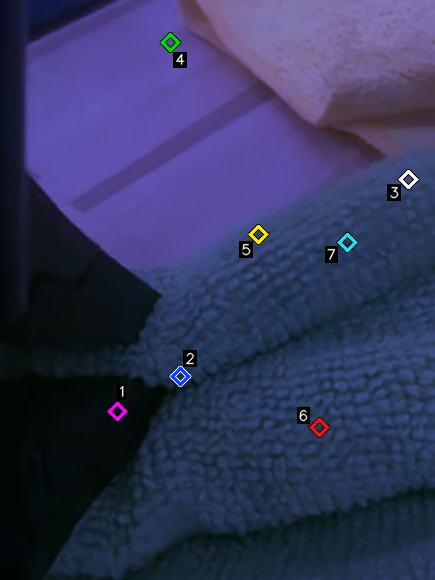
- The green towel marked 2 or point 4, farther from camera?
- Point 4
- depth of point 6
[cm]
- Around 9.3 cm
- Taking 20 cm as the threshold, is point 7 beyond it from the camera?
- No
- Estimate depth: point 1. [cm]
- Around 8.1 cm
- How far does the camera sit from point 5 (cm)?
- Around 10.1 cm
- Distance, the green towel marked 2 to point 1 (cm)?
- Around 2.0 cm
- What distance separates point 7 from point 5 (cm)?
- Around 1.4 cm
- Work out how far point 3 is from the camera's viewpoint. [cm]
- Around 10.3 cm
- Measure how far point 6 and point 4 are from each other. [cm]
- Around 15.3 cm
